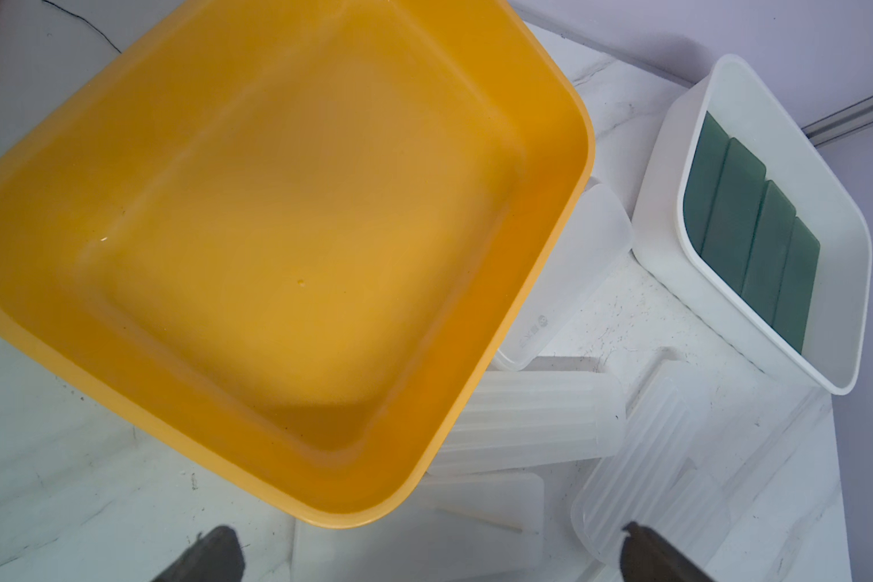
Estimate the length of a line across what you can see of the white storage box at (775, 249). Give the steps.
Physical size ≈ 35.9 cm
Edges: (661, 129), (862, 341)
Size in pixels = √((862 - 661)² + (341 - 129)²) = 292 px
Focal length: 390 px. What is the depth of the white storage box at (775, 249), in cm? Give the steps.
Depth = focal length · physical size / size in pixels = 390 · 35.9 / 292 = 47.9 cm
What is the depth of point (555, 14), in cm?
42.0
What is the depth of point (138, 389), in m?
0.196
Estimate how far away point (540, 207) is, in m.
0.329
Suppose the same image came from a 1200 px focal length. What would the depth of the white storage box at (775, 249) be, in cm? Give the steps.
Depth = focal length · physical size / size in pixels = 1200 · 35.9 / 292 = 147.5 cm
